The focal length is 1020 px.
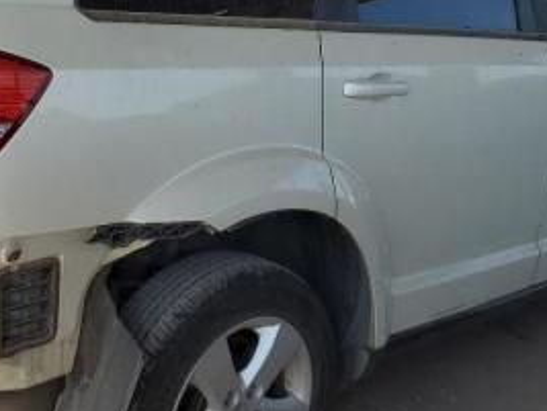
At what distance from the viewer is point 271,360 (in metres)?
2.71

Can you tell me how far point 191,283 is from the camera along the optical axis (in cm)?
247

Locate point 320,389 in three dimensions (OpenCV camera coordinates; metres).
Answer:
(0.13, 0.51, 2.89)

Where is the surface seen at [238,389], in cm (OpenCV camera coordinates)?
(-9, 47, 265)

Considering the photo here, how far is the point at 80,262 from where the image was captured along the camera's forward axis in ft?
7.38

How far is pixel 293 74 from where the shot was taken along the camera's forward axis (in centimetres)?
261

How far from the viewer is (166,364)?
94.6 inches

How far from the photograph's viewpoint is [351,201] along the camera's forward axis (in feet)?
9.18

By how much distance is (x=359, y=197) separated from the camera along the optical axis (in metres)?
2.83

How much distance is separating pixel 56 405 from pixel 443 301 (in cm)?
140

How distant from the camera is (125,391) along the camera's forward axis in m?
2.36

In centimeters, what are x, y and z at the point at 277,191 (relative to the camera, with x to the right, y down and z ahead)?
(1, -4, 257)

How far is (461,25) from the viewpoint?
320 cm

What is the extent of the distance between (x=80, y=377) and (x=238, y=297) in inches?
16.9
